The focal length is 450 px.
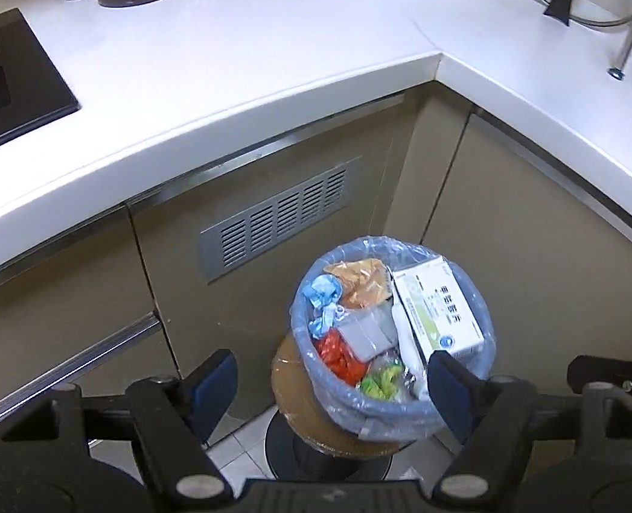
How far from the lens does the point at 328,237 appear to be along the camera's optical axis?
62.6cm

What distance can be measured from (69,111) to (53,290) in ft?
0.498

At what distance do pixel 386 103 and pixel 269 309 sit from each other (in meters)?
0.325

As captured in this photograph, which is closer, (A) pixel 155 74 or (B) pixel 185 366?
(A) pixel 155 74

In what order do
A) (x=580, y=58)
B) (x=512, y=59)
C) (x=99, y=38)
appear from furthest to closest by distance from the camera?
1. (x=580, y=58)
2. (x=512, y=59)
3. (x=99, y=38)

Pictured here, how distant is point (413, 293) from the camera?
540 mm

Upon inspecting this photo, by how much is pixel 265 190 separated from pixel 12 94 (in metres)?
0.282

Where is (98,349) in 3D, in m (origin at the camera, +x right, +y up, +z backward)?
(-0.232, -0.100, -0.433)

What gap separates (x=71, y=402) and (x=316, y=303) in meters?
0.442

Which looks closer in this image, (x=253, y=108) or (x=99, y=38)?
(x=253, y=108)

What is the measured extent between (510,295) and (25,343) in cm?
59.1

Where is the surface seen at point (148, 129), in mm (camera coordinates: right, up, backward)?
(-128, 97, -319)

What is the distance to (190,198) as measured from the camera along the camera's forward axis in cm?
39.7

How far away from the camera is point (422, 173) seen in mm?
623

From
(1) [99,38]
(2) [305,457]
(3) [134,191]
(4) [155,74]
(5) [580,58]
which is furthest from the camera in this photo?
(2) [305,457]

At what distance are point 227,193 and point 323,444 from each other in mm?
386

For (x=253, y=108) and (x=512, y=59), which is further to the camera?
(x=512, y=59)

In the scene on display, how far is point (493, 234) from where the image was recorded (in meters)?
0.569

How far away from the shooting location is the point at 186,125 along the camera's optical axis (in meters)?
0.326

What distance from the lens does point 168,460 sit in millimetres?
68

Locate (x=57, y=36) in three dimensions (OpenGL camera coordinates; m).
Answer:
(-0.323, 0.269, -0.441)

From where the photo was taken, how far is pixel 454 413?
11.4 centimetres

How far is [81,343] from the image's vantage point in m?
0.408
